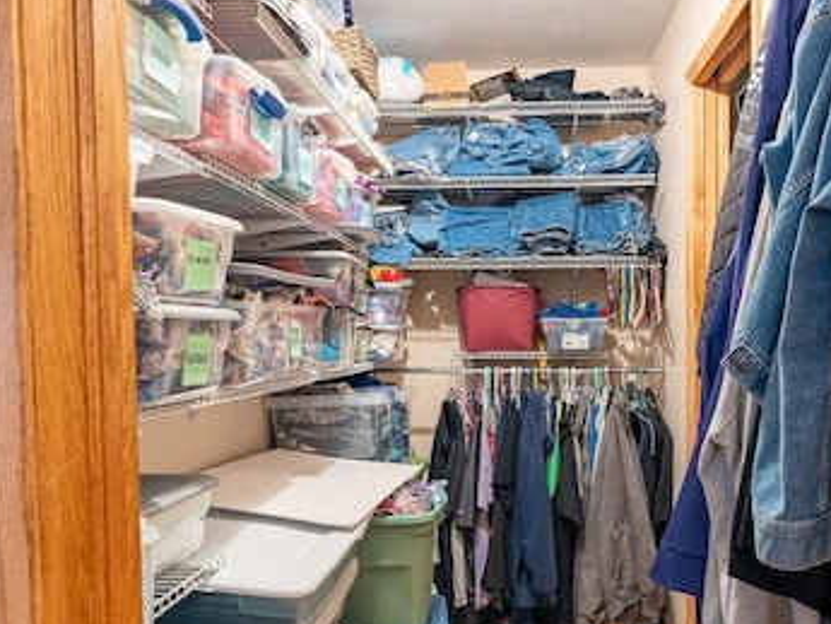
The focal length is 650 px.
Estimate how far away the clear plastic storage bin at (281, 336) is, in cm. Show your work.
Edges: (227, 347), (321, 346)
True size ≈ 18.7 cm
Size in the image = √((321 − 227)² + (347 − 346)²) = 94 px
Distance = focal length × true size / size in the image = 650 × 18.7 / 94 = 129.3 cm
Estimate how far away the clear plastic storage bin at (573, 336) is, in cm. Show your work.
Edges: (541, 333), (607, 333)
True size ≈ 27.2 cm
Size in the image = 607 − 541 = 66 px
Distance = focal length × true size / size in the image = 650 × 27.2 / 66 = 267.9 cm
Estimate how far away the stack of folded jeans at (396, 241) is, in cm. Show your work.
Edges: (395, 210), (395, 266)
True size ≈ 23.0 cm
Size in the image = 266 − 210 = 56 px
Distance = focal length × true size / size in the image = 650 × 23.0 / 56 = 267.0 cm
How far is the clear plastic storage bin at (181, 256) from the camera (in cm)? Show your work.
Edges: (132, 230), (243, 230)
True size ≈ 15.5 cm
Size in the image = 243 − 132 = 111 px
Distance = focal length × true size / size in the image = 650 × 15.5 / 111 = 90.8 cm
